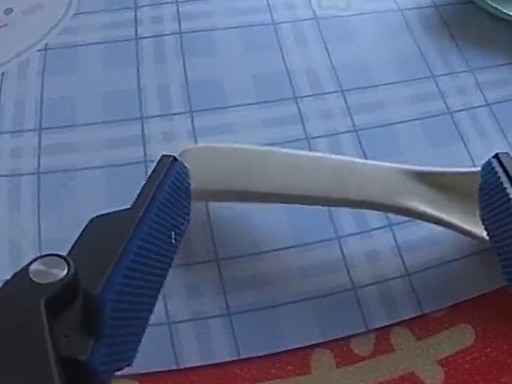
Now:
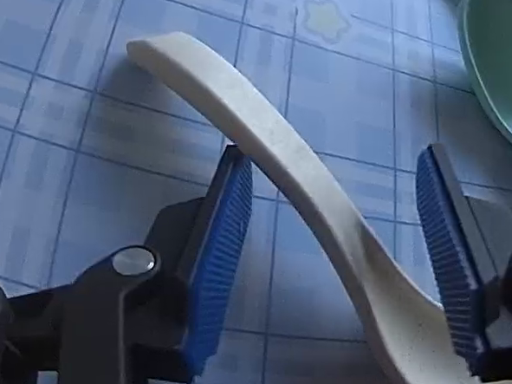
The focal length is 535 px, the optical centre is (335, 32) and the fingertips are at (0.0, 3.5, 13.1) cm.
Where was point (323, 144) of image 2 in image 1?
[373, 80]
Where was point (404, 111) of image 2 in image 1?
[421, 35]
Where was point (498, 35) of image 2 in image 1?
out of view
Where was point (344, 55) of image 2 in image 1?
[360, 15]
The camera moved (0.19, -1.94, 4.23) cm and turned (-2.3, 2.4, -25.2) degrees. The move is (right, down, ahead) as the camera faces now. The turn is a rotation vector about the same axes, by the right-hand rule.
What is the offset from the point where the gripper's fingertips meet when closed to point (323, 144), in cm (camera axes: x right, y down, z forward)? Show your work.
Same point in image 1: (373, 80)
Lens distortion: small
Without the rotation = (373, 80) rotated by (2.3, -2.4, 25.2) degrees = (332, 66)
Parallax in y = 66 - 144 = -78 px
Pixels from centre = 66 - 32 = 34 px
Depth = (focal length × move down - pixels from centre × move ahead) / parallax = (535 × (-1.94) - 34 × 4.23) / (-78) = (-1037.9 - 143.82) / (-78) = -1181.72 / (-78) = 15.2 cm
Right of the camera = (x - centre x) × depth / focal length = (323 - 335) × 15.2 / 535 = -0.3 cm
Down from the camera = (y - centre y) × depth / focal length = (144 - 32) × 15.2 / 535 = 3.2 cm
From the fingertips = (right, down, depth) - fingertips = (-0.3, 3.2, 15.2) - (0.0, 3.5, 13.1) = (-0.3, -0.3, 2.1) cm
Between the fingers? no
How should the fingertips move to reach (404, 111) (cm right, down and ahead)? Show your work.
Same point in image 1: (421, 35)
Lens distortion: small
Without the rotation = (421, 35) rotated by (2.3, -2.4, 25.2) degrees = (394, 46)
Parallax in y = 46 - 111 = -65 px
Pixels from centre = 46 - 32 = 14 px
Depth = (focal length × move down - pixels from centre × move ahead) / parallax = (535 × (-1.94) - 14 × 4.23) / (-65) = (-1037.9 - 59.22) / (-65) = -1097.12 / (-65) = 16.9 cm
Right of the camera = (x - centre x) × depth / focal length = (404 - 335) × 16.9 / 535 = 2.2 cm
Down from the camera = (y - centre y) × depth / focal length = (111 - 32) × 16.9 / 535 = 2.5 cm
From the fingertips = (right, down, depth) - fingertips = (2.2, 2.5, 16.9) - (0.0, 3.5, 13.1) = (2.2, -1.0, 3.8) cm
Between the fingers? no
